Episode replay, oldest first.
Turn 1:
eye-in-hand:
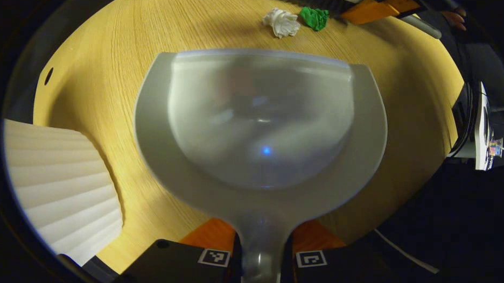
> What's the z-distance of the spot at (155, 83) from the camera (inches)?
4.8 inches
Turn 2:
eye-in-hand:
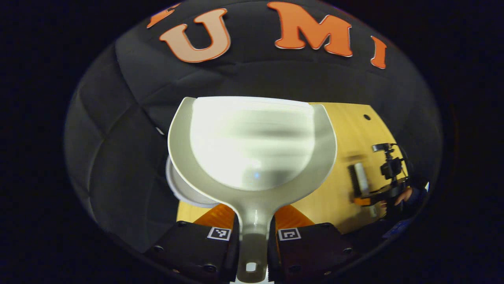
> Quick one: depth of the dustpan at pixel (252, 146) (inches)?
5.6 inches
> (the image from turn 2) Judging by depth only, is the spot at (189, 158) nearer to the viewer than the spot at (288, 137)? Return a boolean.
true
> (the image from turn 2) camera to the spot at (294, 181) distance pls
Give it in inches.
4.9 inches
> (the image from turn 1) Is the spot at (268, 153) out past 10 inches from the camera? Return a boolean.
false
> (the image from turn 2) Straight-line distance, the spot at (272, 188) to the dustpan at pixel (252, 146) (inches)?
2.2 inches
